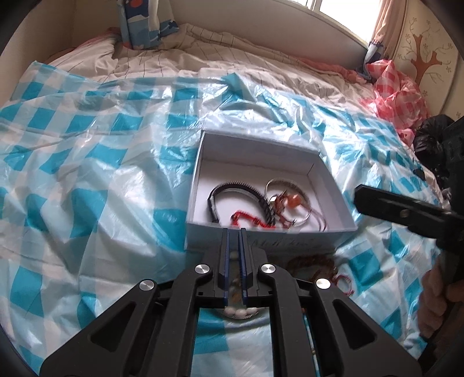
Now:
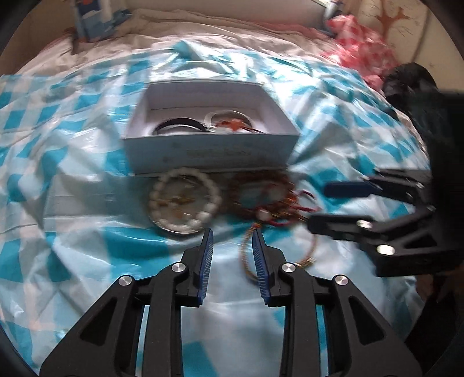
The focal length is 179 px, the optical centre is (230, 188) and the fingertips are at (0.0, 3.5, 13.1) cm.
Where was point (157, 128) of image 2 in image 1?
[214, 193]
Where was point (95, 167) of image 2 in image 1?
[144, 233]
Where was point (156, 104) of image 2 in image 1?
[210, 156]
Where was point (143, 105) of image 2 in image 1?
[199, 161]
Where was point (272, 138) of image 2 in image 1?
[334, 234]
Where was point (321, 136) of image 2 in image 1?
[365, 216]
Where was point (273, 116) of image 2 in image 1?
[327, 191]
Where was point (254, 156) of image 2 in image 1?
[311, 245]
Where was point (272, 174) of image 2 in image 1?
[321, 259]
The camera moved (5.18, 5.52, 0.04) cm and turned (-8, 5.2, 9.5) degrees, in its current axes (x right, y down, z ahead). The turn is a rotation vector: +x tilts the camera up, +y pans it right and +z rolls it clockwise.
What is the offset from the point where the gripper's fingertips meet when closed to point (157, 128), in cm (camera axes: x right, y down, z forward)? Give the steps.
Same point in image 1: (214, 193)
Lens distortion: too large to triangulate
Estimated depth ~ 19.7 cm
Right of the camera ~ -9.0 cm
Down from the camera ~ -7.4 cm
Offset = (right, down, depth) - fingertips = (-9.0, -7.4, 19.7) - (0.0, 3.5, 13.1) = (-9.0, -10.9, 6.6) cm
Is that point where the fingertips would close? no
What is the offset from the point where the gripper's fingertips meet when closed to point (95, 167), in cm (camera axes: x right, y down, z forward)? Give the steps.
Same point in image 1: (144, 233)
Lens distortion: too large to triangulate
Estimated depth ~ 14.0 cm
Right of the camera ~ -13.5 cm
Down from the camera ~ -2.1 cm
Offset = (right, down, depth) - fingertips = (-13.5, -2.1, 14.0) - (0.0, 3.5, 13.1) = (-13.5, -5.6, 0.9) cm
Is that point where the fingertips would close? no
